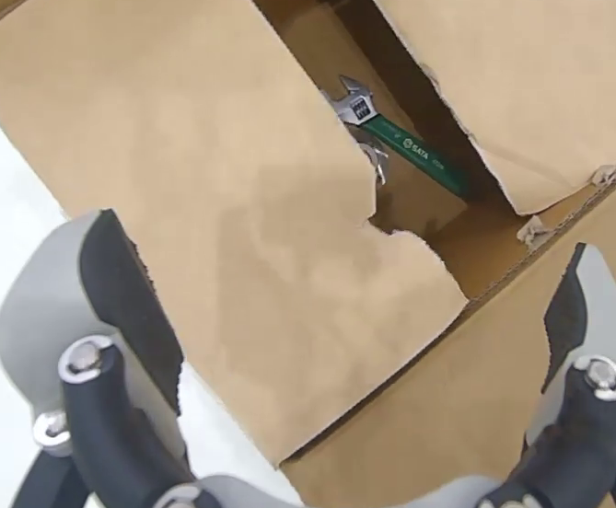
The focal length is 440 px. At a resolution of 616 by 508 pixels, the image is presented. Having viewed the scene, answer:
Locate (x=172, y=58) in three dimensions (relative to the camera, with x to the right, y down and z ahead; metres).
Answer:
(-0.061, -0.088, 0.196)

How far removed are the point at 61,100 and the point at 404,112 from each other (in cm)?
26.4

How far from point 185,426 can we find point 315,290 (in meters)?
0.226

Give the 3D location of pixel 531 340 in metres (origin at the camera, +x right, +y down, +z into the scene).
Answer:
(0.107, 0.042, 0.203)

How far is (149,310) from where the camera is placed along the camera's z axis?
4.32 inches

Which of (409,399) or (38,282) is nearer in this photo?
(38,282)

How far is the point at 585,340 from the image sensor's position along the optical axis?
0.288 feet

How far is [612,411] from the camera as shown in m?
0.074

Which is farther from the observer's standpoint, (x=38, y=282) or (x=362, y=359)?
(x=362, y=359)

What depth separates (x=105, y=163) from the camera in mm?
199

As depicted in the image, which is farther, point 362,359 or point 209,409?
point 209,409

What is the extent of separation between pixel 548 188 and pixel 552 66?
0.228 ft

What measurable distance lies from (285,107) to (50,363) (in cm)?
14.7

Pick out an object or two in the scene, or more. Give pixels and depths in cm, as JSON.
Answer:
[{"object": "box", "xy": [515, 6], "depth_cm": 22.8}, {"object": "green-handled wrench", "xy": [398, 139], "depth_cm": 36.1}]

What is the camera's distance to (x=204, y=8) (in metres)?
0.196

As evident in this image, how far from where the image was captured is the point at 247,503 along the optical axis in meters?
0.064

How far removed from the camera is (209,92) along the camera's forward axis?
19.8 cm

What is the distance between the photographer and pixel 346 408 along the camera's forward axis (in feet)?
0.671
